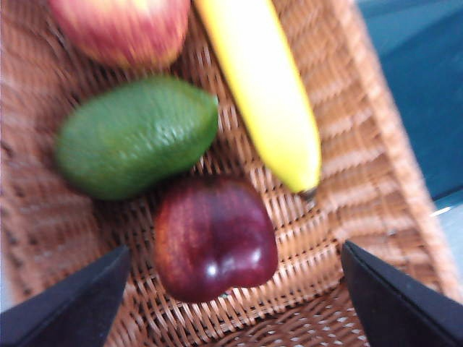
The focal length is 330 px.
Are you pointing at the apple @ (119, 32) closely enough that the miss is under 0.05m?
No.
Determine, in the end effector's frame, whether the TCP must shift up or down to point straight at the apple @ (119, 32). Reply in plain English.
In the tool frame, the vertical direction toward the apple @ (119, 32) is up.
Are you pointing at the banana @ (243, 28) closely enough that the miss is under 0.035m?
No.
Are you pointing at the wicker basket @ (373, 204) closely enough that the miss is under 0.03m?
No.
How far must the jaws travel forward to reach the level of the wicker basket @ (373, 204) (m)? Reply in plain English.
Ignoring sideways offset, the wicker basket @ (373, 204) is ahead of the fingertips along the gripper's pointing direction by 0.061m.
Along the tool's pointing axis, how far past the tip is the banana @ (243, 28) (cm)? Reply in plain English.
Projected onto the approach axis, the distance from the fingertips to the banana @ (243, 28) comes to 8.4cm.
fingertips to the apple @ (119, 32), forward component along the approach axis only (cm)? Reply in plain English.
In the gripper's forward direction, the gap from the tips to the apple @ (119, 32) measures 6.1cm.
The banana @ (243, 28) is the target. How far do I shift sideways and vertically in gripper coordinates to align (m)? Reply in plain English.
The alignment correction needed for the banana @ (243, 28) in the tool frame is 0.002m right and 0.082m up.
